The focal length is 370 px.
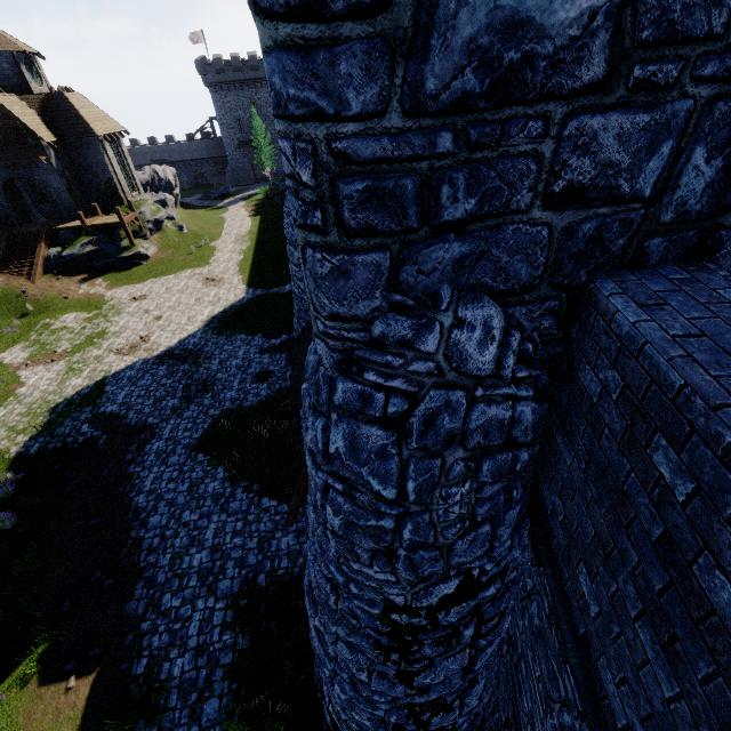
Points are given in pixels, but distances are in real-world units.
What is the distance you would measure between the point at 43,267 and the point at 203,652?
1286 inches

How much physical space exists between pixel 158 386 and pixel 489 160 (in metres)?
20.4

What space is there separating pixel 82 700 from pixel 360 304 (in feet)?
43.1

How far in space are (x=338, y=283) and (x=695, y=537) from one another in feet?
7.90

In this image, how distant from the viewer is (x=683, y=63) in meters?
2.10

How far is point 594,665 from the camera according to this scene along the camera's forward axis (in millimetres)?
2725

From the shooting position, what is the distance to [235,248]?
35.7 metres

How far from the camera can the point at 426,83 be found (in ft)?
6.37

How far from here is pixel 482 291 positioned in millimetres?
2754

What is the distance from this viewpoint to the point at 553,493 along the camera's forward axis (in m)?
3.49

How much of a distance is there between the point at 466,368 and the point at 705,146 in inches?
82.9

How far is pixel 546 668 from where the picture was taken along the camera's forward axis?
5.01m

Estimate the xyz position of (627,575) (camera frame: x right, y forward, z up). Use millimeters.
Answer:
(1654, 2307, -1323)

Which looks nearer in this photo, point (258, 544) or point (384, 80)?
point (384, 80)

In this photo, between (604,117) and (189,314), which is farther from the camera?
(189,314)

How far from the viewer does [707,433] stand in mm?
1684

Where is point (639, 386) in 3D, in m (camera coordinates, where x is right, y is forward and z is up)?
(1.64, 2.19, -0.13)

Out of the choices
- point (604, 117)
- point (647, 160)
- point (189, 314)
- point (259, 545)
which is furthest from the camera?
point (189, 314)

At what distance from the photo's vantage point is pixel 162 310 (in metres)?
25.8

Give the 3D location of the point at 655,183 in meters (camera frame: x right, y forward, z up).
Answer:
(1.97, 2.49, 1.24)

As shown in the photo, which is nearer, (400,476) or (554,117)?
(554,117)

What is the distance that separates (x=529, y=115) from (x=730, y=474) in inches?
82.0

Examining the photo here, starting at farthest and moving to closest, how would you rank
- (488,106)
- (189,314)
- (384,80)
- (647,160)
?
(189,314), (647,160), (488,106), (384,80)
